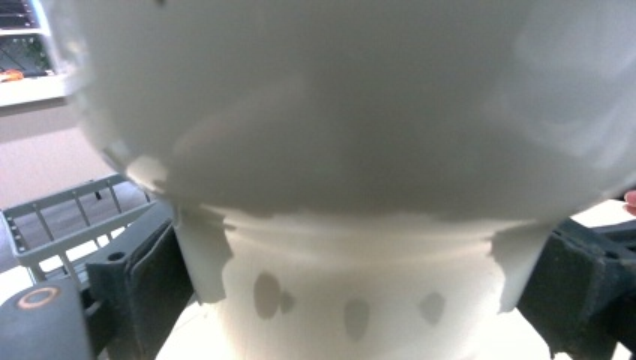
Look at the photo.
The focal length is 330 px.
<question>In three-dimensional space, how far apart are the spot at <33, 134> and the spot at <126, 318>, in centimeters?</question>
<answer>Looks like 152.0 cm.</answer>
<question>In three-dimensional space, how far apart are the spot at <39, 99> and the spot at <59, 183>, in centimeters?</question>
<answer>Looks like 33.3 cm.</answer>
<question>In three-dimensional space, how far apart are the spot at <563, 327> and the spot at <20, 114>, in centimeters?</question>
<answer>Looks like 156.9 cm.</answer>
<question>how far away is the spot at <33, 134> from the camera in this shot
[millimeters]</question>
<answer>1187 mm from the camera.</answer>
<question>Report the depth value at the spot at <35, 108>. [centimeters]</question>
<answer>Depth: 117.1 cm.</answer>
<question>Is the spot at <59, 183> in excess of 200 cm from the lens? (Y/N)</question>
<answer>N</answer>
